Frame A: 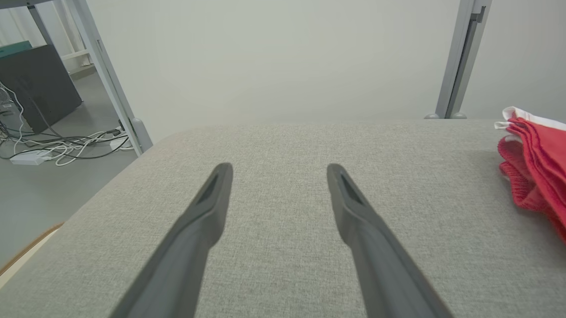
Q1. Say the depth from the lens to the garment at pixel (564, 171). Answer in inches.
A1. It's 7.0 in away.

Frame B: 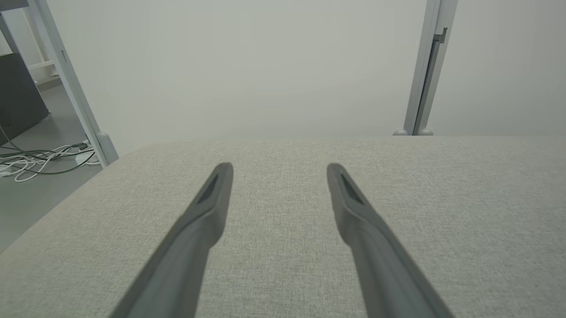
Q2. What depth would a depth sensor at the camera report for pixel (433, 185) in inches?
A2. It's about 11.0 in away.

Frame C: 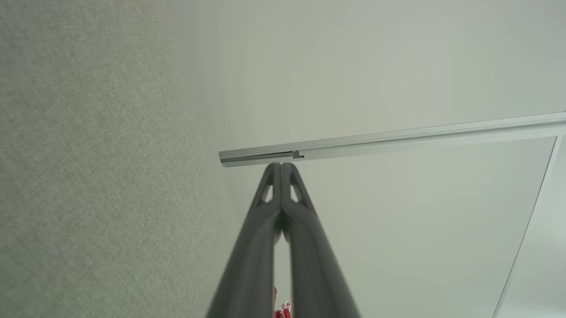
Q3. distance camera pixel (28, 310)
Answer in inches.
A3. It's roughly 5.1 in from the lens.

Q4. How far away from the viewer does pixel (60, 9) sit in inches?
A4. 6.3 in, roughly.

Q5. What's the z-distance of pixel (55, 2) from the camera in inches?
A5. Its depth is about 6.1 in.

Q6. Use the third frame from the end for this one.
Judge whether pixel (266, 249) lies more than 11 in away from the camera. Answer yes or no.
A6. no

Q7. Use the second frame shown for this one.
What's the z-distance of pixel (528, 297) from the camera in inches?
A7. It's 6.6 in away.

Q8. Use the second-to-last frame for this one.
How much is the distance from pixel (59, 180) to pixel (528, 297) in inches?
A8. About 54.4 in apart.

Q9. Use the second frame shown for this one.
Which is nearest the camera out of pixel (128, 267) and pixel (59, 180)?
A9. Pixel (128, 267) sits closer.

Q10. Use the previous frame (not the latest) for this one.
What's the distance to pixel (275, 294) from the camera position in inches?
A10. Roughly 7.5 in.

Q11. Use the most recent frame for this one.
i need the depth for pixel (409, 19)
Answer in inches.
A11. Looks like 21.4 in.

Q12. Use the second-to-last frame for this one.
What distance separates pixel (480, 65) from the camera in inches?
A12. About 22.6 in from the camera.

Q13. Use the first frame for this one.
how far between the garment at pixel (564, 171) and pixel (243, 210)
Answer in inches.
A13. Roughly 11.0 in.

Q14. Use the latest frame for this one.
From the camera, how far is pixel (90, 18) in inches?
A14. Approximately 7.2 in.

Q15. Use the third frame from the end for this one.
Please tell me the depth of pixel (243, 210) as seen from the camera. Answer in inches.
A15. The depth is 10.3 in.

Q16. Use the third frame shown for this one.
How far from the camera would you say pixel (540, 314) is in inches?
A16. I'd estimate 35.2 in.

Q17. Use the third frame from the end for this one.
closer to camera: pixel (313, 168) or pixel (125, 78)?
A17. That would be pixel (313, 168).

